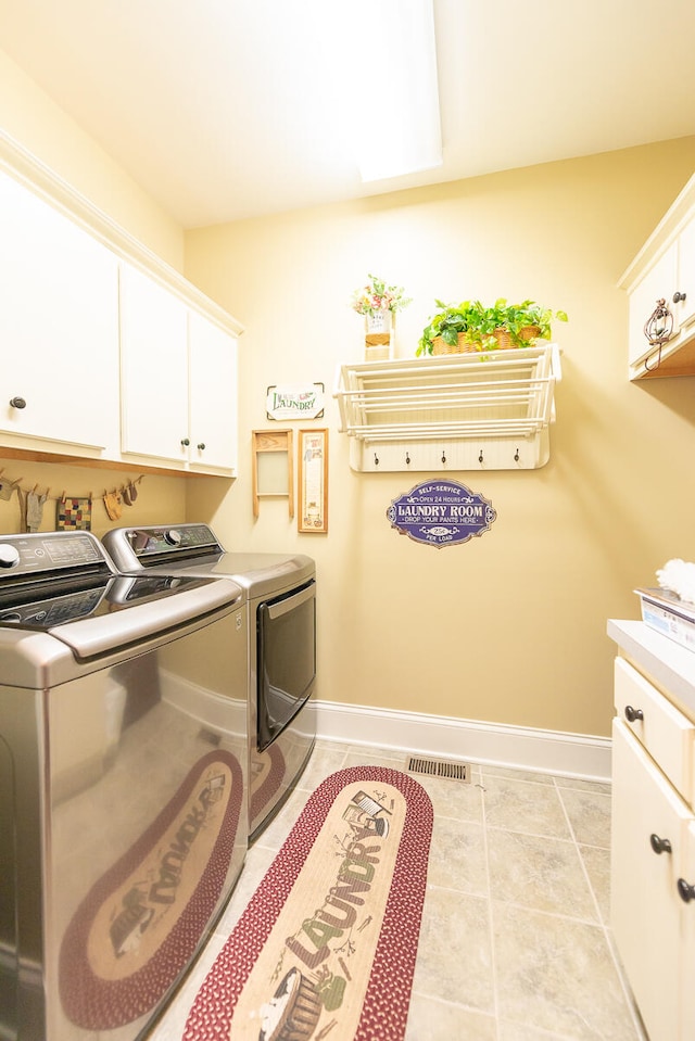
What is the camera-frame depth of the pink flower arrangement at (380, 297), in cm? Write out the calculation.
Edges: (351, 300), (410, 299)
Actual size across the view ≈ 27.1 cm
Size in pixels = sqrt((410 - 351)^2 + (300 - 299)^2) = 59 px
Focal length ≈ 430 px
Distance from the camera = focal length * actual size / size in pixels = 430 * 27.1 / 59 = 197.5 cm
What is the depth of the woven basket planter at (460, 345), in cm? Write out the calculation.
Edges: (432, 346), (475, 342)
Actual size across the view ≈ 18.3 cm
Size in pixels = sqrt((475 - 432)^2 + (346 - 342)^2) = 43 px
Distance from the camera = focal length * actual size / size in pixels = 430 * 18.3 / 43 = 183.0 cm
